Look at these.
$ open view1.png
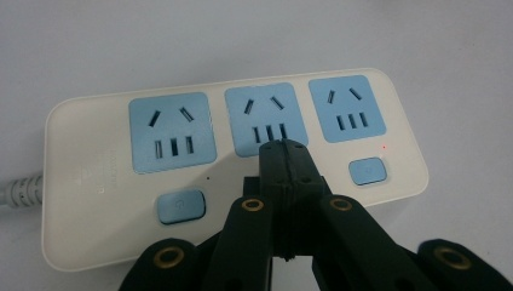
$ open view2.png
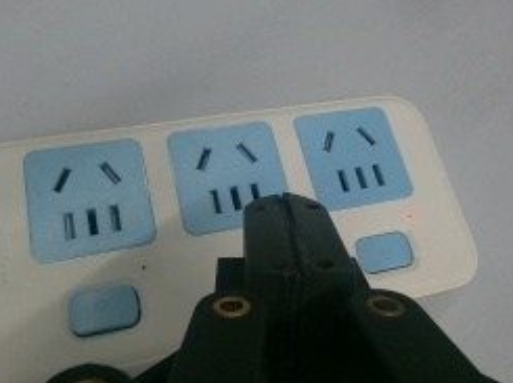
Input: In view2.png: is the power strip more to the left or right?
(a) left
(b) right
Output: (a) left
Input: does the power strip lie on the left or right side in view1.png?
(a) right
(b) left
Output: (b) left
